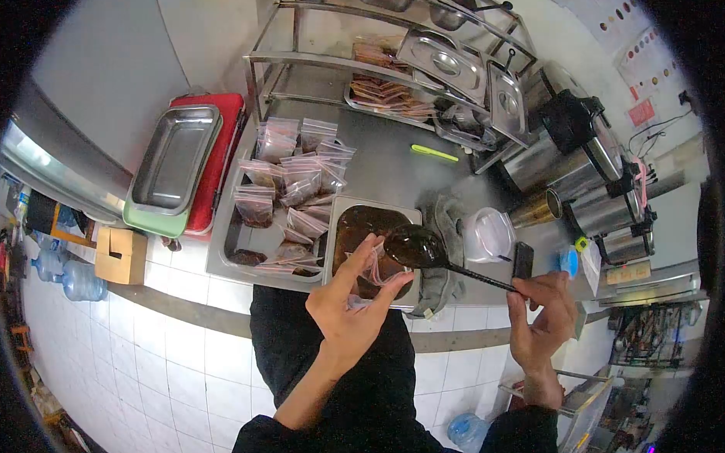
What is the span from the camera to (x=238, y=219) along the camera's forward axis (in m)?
0.406

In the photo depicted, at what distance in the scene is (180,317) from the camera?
3.245ft

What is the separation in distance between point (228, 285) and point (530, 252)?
1.326 metres

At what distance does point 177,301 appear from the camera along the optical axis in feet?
3.246

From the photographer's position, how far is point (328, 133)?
0.435 m

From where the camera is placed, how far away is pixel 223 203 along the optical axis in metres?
0.415

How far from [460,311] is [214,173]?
4.593ft

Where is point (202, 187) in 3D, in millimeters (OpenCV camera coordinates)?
(-331, -84, 407)

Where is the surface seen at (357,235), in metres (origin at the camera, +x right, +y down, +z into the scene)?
(-0.008, 0.014, 0.375)

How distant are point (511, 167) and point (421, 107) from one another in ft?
1.041

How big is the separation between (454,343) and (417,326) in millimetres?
347

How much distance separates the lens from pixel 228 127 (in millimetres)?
441

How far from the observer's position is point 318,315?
0.209m

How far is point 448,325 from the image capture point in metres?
1.291

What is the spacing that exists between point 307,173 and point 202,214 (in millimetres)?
237

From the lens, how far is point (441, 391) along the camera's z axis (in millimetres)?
1208

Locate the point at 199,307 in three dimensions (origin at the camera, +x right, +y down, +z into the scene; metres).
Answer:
(-0.900, 0.441, 1.021)
